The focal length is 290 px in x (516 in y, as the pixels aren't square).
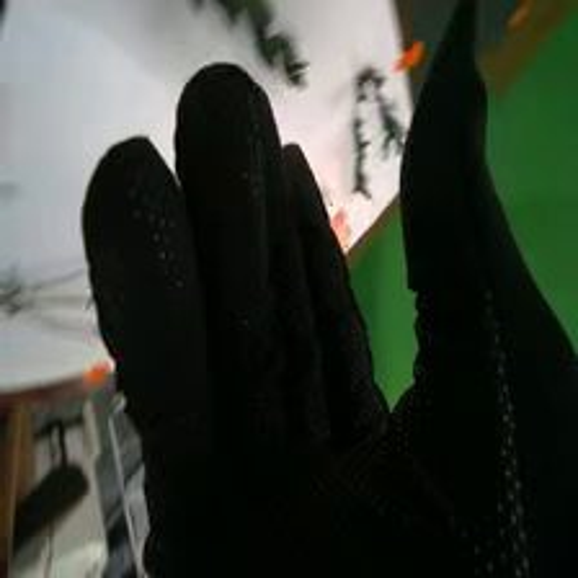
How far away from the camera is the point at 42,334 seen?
204 millimetres

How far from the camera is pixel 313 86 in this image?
0.693ft

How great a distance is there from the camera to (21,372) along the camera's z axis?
214mm

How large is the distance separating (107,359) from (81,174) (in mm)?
148

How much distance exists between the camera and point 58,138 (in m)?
0.136

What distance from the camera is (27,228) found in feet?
0.504

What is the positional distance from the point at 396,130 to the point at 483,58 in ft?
0.393

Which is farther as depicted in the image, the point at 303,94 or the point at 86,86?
the point at 303,94

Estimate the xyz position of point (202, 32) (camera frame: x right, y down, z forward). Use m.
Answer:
(-0.045, -0.072, 0.145)

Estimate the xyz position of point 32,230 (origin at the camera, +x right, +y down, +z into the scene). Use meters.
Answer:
(-0.140, -0.017, 0.156)

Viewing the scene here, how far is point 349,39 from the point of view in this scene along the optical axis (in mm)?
205

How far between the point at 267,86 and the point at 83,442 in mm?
2323

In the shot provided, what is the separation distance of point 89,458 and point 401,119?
232.6cm

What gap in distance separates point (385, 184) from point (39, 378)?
1.260 feet

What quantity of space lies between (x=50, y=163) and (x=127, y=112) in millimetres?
38

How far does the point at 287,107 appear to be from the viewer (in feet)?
0.686

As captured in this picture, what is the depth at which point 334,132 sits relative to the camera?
25.9 centimetres

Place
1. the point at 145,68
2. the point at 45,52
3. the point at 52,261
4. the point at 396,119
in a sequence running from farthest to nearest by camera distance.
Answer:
the point at 396,119, the point at 52,261, the point at 145,68, the point at 45,52

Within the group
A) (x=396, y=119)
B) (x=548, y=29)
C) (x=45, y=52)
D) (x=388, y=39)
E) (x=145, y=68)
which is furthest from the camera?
(x=548, y=29)

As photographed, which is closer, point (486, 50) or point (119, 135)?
point (119, 135)

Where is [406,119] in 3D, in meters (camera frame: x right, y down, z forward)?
(0.126, -0.103, 0.319)

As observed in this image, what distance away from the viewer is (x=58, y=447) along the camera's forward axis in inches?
70.48

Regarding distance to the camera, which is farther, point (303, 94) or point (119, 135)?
point (303, 94)
